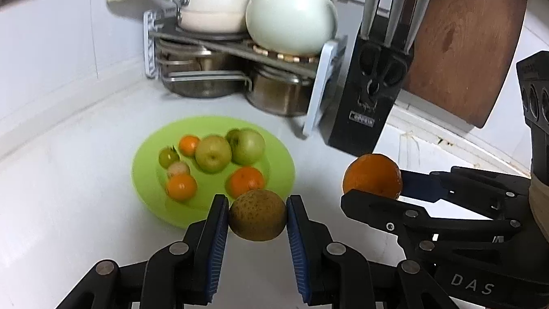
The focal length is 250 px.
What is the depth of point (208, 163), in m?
0.315
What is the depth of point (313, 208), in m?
0.311
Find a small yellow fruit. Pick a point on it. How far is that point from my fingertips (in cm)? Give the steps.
Where the fingertips would meet: pixel (256, 203), depth ≈ 13.1 cm
Small yellow fruit: pixel (258, 215), depth ≈ 10.9 cm
Forward = object depth − fingertip depth = 10.9 − 13.1 = -2.2 cm
Right of the fingertips ≈ 0.1 cm
Down from the fingertips ≈ 0.0 cm
Total distance = √(forward² + right² + down²) = √((-2.2)² + 0.1² + 0.0²) = 2.2 cm
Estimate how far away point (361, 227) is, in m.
0.291
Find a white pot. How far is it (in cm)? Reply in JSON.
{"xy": [290, 13], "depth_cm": 33.1}
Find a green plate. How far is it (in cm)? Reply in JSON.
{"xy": [276, 164], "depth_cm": 35.2}
